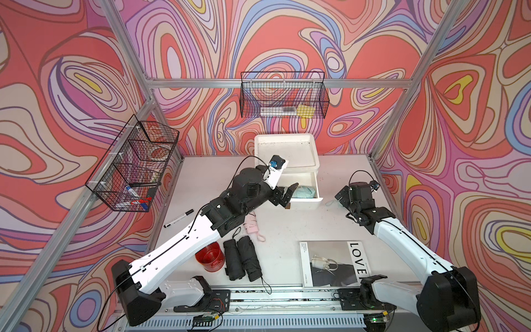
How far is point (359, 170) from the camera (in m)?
0.689
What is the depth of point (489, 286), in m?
0.616
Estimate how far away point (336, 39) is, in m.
0.811
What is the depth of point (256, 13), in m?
0.745
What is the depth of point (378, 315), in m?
0.733
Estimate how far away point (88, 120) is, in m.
0.631
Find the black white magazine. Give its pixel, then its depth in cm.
(322, 264), 79.6 cm
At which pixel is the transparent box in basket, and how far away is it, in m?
(284, 111), 0.838 m
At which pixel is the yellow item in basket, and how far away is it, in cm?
(305, 111), 92.4 cm
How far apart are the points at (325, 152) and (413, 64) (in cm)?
58.2
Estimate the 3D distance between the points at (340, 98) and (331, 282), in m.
0.822
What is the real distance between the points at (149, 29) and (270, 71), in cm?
48.9
